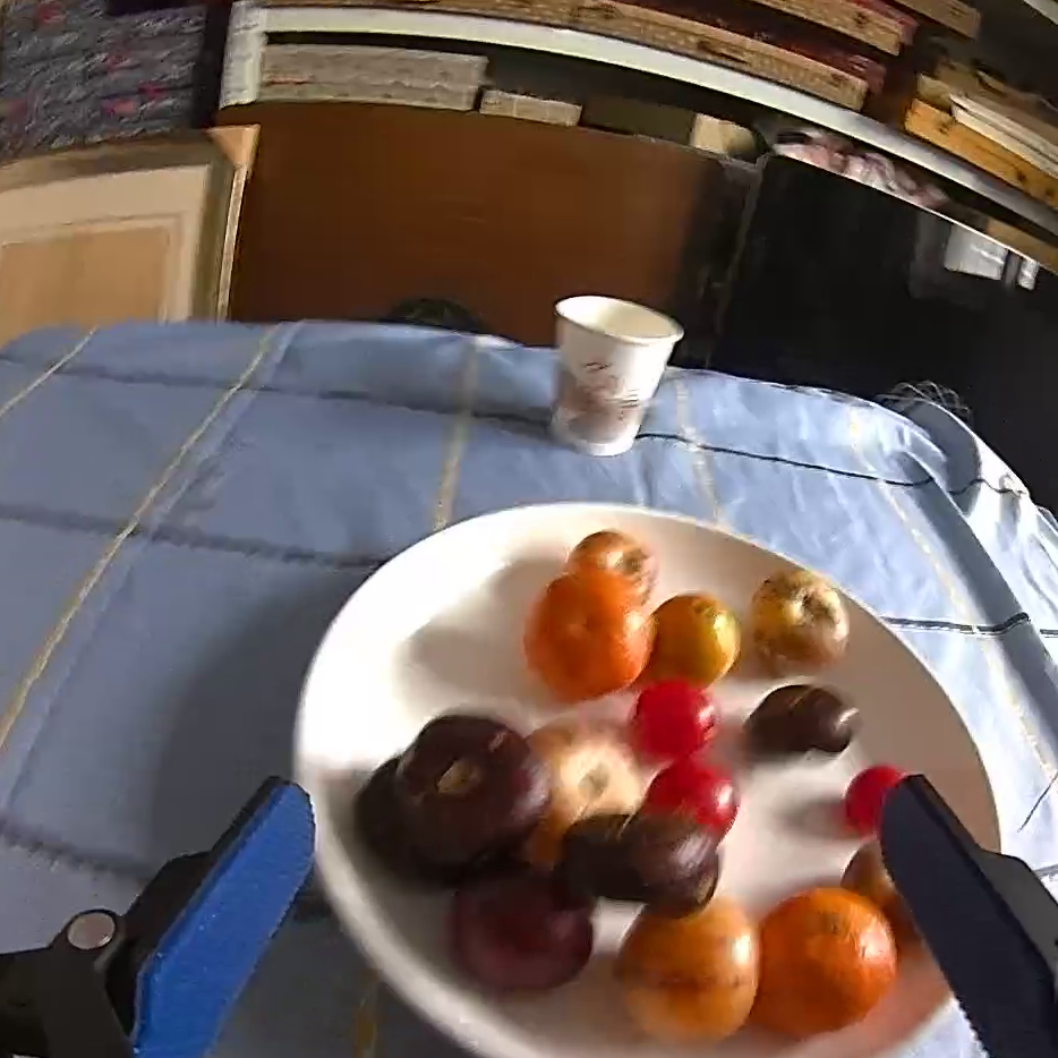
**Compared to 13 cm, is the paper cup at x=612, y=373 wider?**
No.

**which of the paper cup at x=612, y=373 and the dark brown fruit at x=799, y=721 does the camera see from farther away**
paper cup

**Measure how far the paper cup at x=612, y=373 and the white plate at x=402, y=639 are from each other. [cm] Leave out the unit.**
21.6

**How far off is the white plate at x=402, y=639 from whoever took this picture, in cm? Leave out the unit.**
25.3

